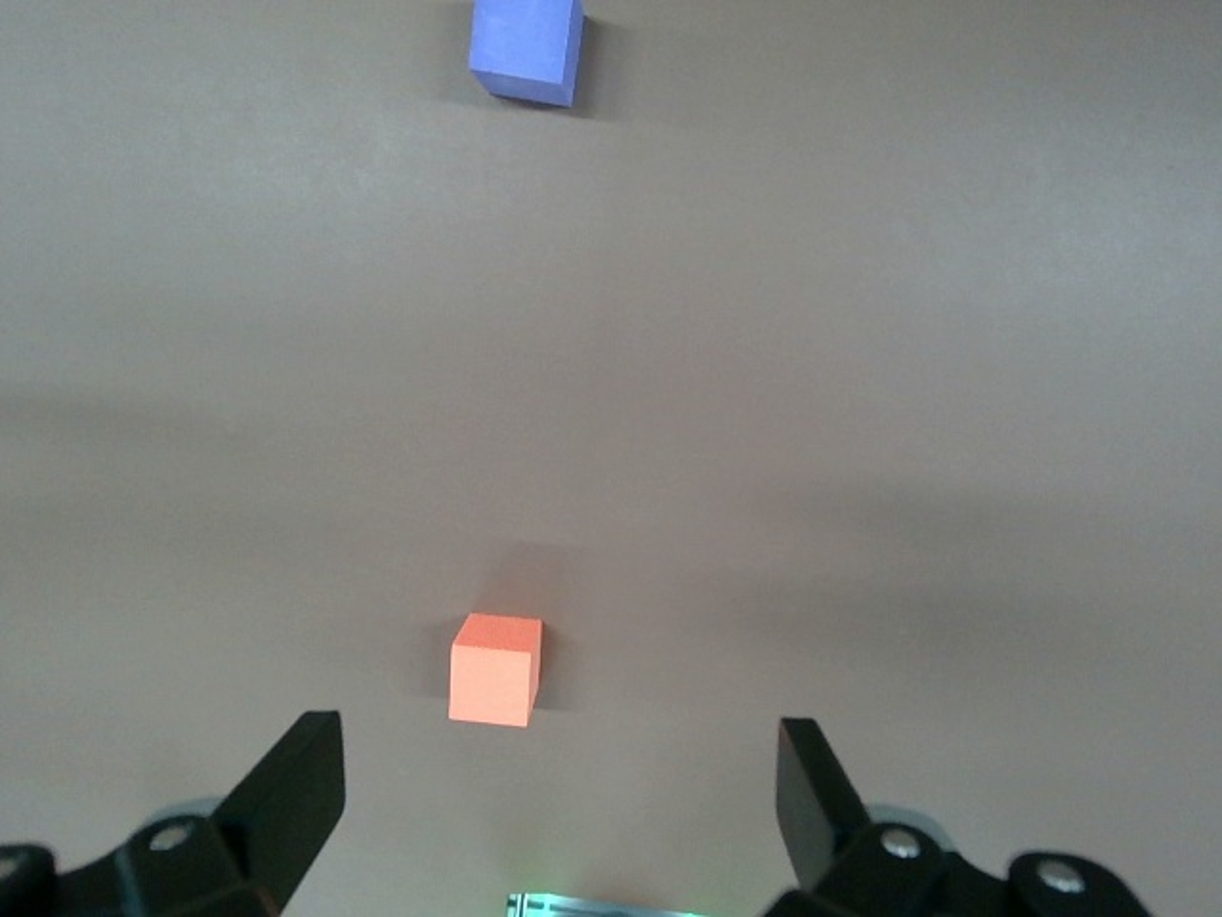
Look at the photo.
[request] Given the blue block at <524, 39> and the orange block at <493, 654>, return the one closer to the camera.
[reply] the blue block
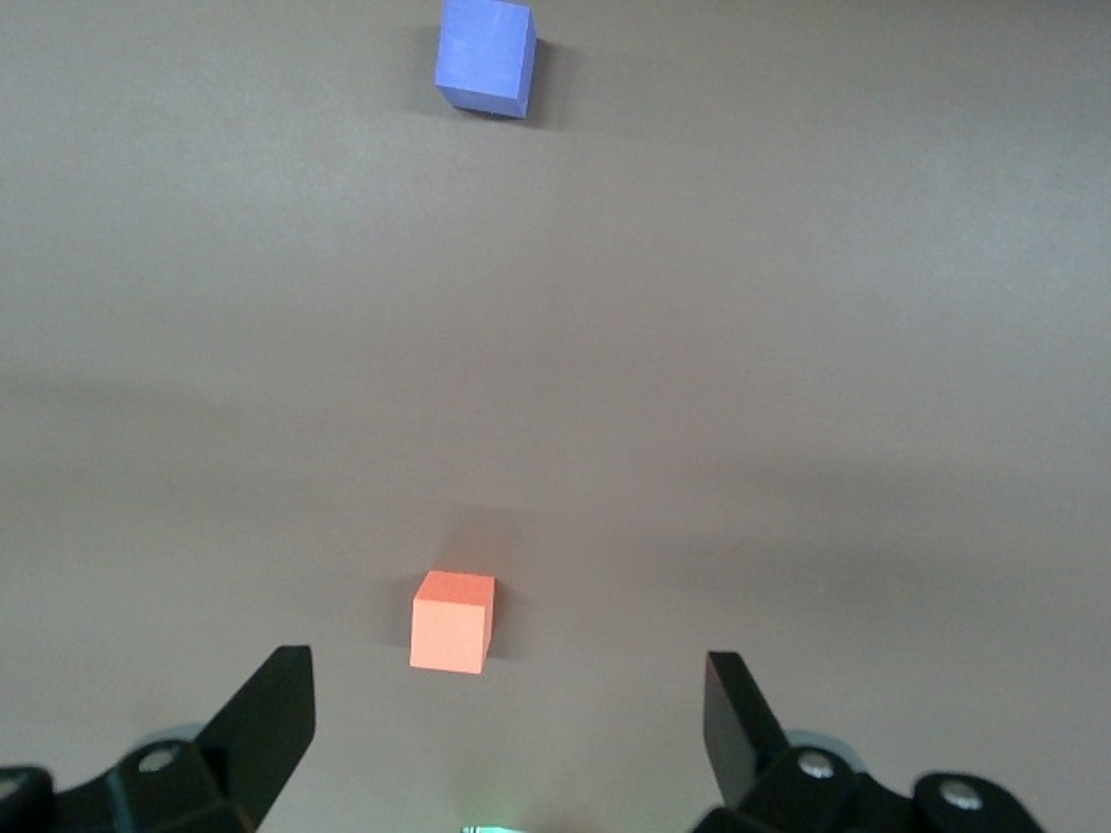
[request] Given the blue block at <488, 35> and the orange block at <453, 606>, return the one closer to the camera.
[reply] the blue block
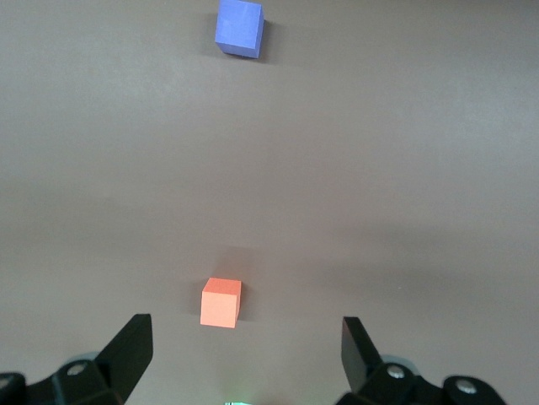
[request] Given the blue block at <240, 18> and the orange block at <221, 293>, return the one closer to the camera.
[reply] the blue block
